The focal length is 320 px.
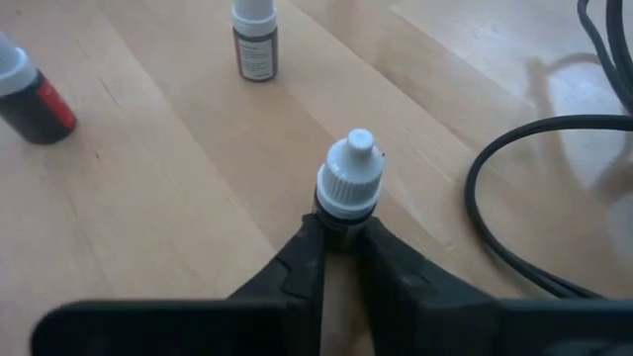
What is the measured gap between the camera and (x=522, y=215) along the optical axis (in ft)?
0.377

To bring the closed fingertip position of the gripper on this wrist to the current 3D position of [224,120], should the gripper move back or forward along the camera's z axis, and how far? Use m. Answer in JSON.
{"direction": "forward", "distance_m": 0.018}

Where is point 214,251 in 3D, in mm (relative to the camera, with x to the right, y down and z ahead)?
(-32, 23, 100)

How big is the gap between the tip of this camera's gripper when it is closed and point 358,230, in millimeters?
15

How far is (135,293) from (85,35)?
0.124 m

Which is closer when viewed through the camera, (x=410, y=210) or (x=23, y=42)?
(x=410, y=210)

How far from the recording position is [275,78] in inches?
5.57

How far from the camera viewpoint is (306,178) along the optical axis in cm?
11.6

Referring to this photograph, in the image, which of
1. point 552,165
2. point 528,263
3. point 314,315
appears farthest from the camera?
point 552,165

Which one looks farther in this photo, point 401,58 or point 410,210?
point 401,58

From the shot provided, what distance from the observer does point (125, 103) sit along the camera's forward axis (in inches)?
4.98

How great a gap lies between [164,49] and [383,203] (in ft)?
0.389

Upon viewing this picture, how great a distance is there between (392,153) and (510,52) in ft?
0.331

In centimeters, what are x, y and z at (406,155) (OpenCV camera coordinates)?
(3.5, -0.9, 12.6)

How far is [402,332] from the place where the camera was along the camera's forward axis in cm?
7.0

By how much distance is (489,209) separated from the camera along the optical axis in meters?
0.115

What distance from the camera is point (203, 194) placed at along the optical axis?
0.109 meters

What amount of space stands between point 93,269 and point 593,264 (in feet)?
0.526

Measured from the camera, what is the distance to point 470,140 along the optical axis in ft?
0.436

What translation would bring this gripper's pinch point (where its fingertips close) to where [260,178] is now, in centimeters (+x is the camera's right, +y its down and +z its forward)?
(-3.1, -1.8, 0.6)

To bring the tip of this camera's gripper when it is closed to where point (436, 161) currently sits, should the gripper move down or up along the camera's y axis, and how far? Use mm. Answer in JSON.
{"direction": "up", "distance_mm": 25}

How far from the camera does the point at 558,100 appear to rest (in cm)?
15.1

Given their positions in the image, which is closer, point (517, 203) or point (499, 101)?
point (517, 203)

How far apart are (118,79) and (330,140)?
93mm

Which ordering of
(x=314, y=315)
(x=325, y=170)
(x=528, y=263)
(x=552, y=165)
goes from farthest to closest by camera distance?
(x=552, y=165) > (x=528, y=263) > (x=325, y=170) > (x=314, y=315)

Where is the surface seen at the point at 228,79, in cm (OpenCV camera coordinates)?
(-3.8, -4.3, 13.9)

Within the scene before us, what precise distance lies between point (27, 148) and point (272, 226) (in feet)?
0.301
